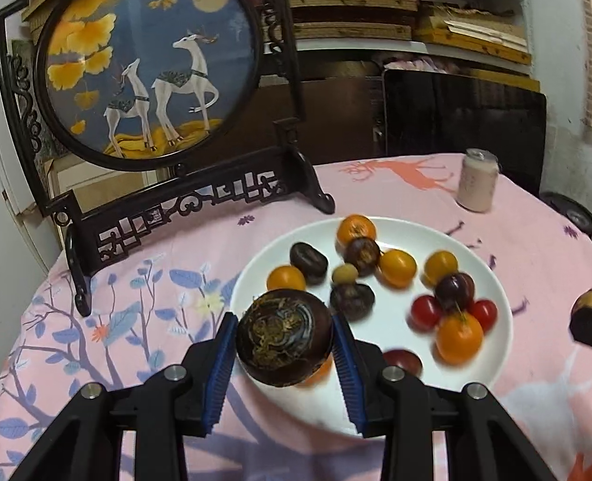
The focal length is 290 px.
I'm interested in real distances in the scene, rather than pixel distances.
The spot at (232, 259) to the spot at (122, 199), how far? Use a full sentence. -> A straight line from the spot at (232, 259) to the spot at (122, 199) would be 173 mm long.
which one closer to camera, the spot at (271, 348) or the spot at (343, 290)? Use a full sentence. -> Looking at the spot at (271, 348) and the spot at (343, 290), the camera sits closer to the spot at (271, 348).
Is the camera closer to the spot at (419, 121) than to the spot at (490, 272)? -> no
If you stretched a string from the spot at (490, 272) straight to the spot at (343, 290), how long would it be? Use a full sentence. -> A straight line from the spot at (490, 272) to the spot at (343, 290) would be 156 mm long.
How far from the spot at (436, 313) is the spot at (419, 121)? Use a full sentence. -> From the spot at (419, 121) to the spot at (436, 313) it is 1037 mm.
